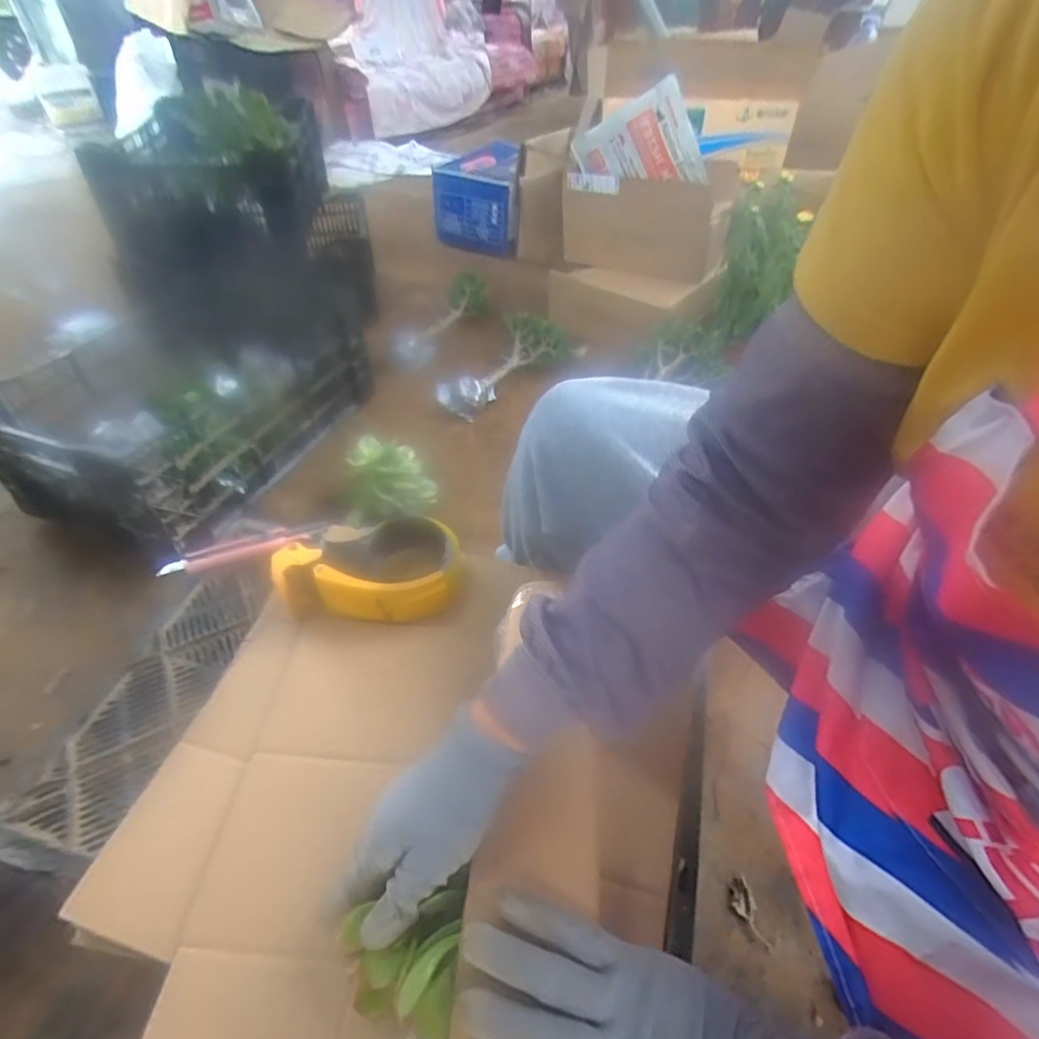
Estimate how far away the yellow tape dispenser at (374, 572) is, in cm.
57.7
